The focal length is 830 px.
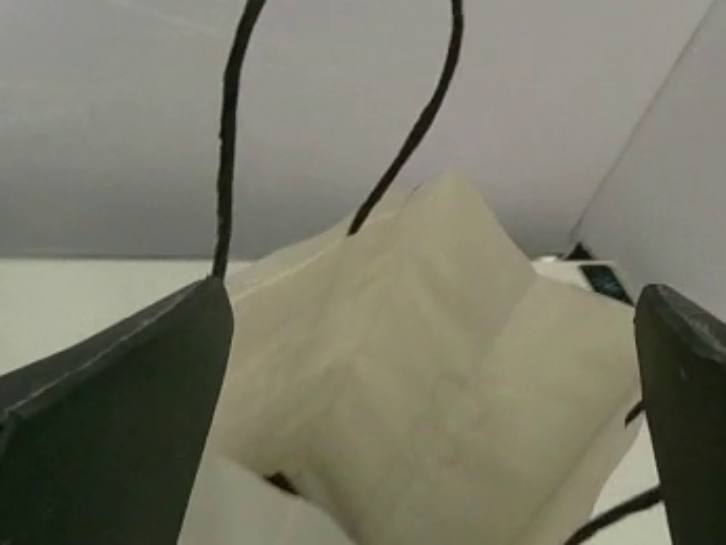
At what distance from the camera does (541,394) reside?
9.99 inches

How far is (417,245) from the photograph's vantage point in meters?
0.25

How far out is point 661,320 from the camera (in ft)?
0.43

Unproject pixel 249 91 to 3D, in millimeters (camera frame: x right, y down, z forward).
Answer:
(-64, -104, 475)

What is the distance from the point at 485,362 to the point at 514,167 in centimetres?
34.9

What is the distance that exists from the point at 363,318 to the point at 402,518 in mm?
85

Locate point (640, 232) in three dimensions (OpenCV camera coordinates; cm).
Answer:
(21.0, -3.0, 60.5)

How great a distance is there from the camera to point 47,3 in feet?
1.33

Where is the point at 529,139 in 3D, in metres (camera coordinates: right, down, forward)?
(0.118, -0.094, 0.570)

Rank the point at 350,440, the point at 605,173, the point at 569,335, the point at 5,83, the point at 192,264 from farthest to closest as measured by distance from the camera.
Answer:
the point at 605,173, the point at 192,264, the point at 5,83, the point at 350,440, the point at 569,335

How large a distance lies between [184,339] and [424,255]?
5.15 inches

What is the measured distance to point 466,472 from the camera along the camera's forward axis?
284 millimetres

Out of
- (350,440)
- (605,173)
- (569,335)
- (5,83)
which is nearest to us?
(569,335)

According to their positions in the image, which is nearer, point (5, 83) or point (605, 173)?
point (5, 83)

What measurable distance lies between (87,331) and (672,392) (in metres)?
0.37

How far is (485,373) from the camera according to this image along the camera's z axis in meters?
0.26

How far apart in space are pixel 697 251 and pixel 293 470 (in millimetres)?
357

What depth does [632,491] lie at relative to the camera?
0.48 m

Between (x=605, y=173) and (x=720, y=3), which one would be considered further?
(x=605, y=173)

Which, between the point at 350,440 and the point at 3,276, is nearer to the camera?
the point at 350,440

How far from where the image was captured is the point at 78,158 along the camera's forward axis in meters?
0.48

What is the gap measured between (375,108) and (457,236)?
27.8 cm

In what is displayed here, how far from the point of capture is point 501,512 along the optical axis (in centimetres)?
28.3
